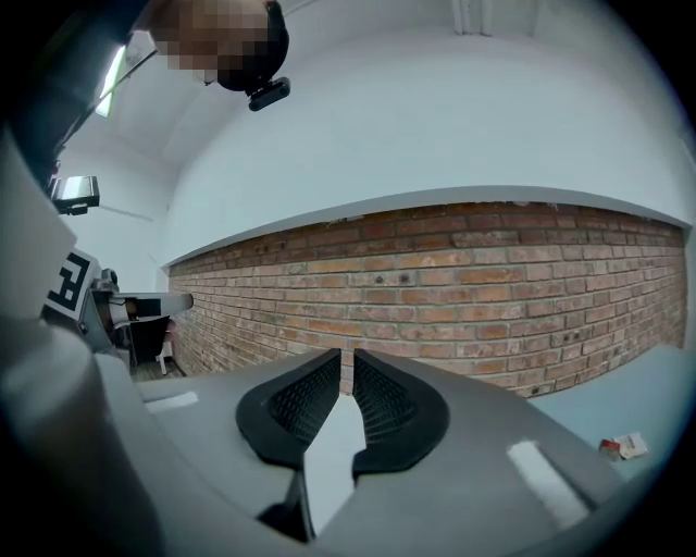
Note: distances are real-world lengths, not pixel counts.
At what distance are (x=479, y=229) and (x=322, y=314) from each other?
23.98 inches

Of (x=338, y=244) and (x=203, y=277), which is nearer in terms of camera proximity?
(x=338, y=244)

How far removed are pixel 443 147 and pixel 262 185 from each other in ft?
2.216

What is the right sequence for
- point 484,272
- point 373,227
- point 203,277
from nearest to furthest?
point 484,272
point 373,227
point 203,277

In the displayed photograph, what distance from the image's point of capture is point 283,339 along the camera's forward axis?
2.198 feet

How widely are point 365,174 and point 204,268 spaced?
51.81 inches

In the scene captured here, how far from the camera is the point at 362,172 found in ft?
1.413

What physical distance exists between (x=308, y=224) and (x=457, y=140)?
0.559 metres

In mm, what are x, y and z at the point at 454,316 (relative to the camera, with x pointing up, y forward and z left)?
(-123, 433, -320)

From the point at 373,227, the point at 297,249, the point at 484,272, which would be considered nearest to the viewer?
the point at 484,272

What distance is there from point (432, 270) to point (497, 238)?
237 mm

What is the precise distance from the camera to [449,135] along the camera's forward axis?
1.119 ft

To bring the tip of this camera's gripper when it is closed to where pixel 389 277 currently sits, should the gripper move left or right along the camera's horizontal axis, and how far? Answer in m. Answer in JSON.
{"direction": "right", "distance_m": 0.144}

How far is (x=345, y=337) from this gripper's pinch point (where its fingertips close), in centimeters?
48.4

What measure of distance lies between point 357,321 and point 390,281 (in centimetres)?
17.8

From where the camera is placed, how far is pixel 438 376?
6.9 cm

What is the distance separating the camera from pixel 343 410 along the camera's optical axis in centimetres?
44.5

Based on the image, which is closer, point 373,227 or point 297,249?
point 373,227

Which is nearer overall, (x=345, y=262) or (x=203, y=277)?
(x=345, y=262)

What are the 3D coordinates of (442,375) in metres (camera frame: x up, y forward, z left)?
(-0.052, 0.070, -0.049)

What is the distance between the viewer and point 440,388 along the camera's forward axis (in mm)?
60

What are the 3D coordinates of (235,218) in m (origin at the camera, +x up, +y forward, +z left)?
(0.267, 0.660, 0.524)

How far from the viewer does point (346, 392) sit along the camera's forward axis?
1.771 feet

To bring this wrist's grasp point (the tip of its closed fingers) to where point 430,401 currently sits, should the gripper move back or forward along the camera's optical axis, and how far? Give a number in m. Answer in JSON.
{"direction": "back", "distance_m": 0.053}

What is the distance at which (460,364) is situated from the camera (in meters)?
0.408

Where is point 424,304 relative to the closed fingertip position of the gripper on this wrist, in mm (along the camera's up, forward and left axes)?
(-36, 363, -243)

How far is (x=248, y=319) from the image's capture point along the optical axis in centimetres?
77.2
